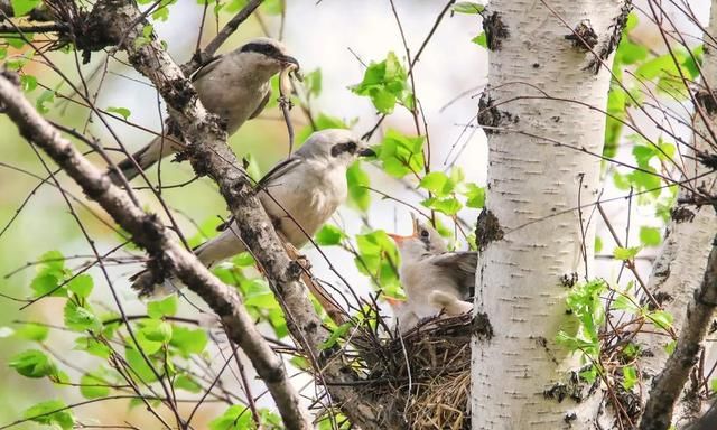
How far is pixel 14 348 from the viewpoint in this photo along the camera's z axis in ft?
53.0

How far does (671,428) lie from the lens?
6.80 meters

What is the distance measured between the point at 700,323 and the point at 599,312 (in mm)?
628

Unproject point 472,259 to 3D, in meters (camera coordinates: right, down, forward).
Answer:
(0.47, 0.18, 9.02)

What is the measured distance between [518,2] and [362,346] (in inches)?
79.7

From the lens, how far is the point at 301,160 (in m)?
10.3

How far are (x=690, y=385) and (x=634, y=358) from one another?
22cm

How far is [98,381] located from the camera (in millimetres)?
9141

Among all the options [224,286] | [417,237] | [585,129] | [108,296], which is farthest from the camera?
[108,296]

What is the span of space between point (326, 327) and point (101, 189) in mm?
3355

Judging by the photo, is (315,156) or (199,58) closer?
(199,58)

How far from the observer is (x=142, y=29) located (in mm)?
7508

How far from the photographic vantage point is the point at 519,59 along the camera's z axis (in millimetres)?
6211

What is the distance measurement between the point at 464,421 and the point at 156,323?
1.83 meters

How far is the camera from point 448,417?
702 centimetres

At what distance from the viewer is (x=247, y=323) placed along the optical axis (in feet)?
15.5

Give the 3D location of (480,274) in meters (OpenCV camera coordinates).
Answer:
(0.36, 0.18, 6.38)

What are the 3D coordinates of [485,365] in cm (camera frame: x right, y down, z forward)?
(37, 44, 635)

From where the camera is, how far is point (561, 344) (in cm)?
614

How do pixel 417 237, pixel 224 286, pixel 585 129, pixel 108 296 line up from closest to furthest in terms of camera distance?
1. pixel 224 286
2. pixel 585 129
3. pixel 417 237
4. pixel 108 296

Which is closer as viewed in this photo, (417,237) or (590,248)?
(590,248)

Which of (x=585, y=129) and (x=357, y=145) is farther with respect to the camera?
(x=357, y=145)

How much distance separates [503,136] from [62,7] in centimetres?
184
